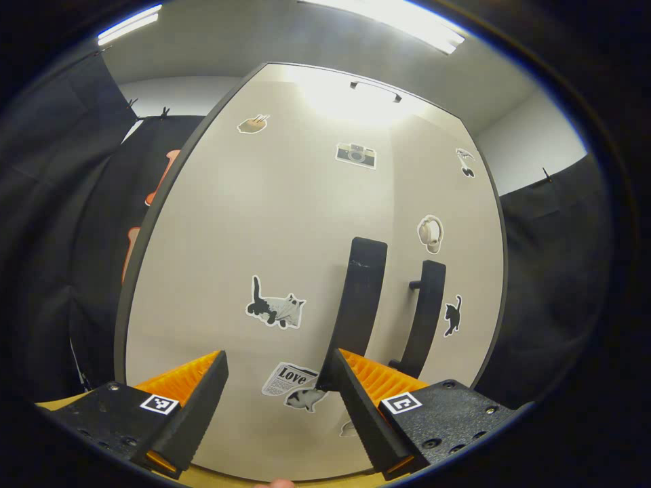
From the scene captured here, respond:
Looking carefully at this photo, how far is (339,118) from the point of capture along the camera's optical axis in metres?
0.28

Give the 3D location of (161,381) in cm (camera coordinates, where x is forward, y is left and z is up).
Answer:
(6.6, 8.0, -8.4)

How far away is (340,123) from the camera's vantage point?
27.7cm

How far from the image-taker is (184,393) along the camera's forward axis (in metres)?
0.06

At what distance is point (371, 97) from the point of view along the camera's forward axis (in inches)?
13.47

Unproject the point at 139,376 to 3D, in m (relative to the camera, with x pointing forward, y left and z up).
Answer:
(0.115, 0.176, -0.156)

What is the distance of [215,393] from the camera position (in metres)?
0.09

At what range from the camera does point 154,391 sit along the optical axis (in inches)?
2.15

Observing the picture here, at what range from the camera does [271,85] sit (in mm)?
281

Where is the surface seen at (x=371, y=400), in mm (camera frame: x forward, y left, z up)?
(77, -28, -83)

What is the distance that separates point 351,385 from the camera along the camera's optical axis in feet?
0.32

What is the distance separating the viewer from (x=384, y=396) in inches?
3.17
